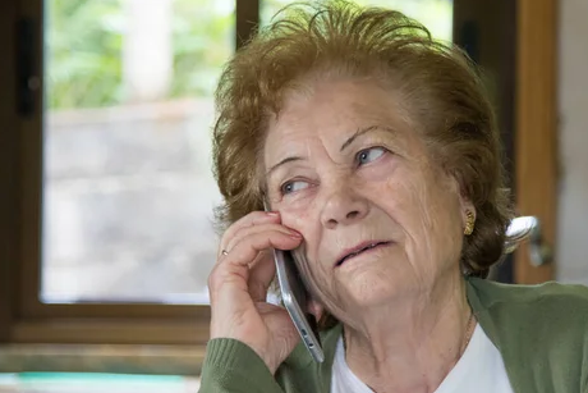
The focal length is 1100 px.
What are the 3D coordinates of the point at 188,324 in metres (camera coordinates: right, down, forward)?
(-0.27, 0.33, 2.83)

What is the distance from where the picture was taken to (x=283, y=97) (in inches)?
55.5

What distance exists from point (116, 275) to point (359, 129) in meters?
1.82

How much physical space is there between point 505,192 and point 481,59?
1298mm

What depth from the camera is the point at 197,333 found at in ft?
9.22

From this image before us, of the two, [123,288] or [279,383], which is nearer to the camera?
[279,383]

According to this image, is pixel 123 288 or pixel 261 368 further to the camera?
pixel 123 288

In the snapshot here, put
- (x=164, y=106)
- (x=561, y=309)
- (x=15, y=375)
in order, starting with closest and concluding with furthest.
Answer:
1. (x=561, y=309)
2. (x=15, y=375)
3. (x=164, y=106)

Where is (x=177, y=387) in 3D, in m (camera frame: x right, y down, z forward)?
(-0.26, 0.42, 2.45)

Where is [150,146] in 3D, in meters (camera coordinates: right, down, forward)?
(-0.42, -0.14, 3.21)

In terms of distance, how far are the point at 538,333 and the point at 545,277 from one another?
1.36m

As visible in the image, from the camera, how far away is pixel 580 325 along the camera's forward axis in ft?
4.30

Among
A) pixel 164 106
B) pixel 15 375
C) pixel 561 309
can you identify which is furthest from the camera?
pixel 164 106

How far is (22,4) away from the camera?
111 inches

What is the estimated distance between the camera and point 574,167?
2.65 m

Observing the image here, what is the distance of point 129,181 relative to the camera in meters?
3.19

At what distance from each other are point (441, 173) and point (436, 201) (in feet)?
0.15

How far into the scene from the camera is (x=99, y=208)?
318cm

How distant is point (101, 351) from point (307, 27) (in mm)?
1446

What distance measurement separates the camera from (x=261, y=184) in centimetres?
146

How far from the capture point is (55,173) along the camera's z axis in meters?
3.11

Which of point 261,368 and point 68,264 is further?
point 68,264

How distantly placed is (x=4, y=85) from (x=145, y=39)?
555mm
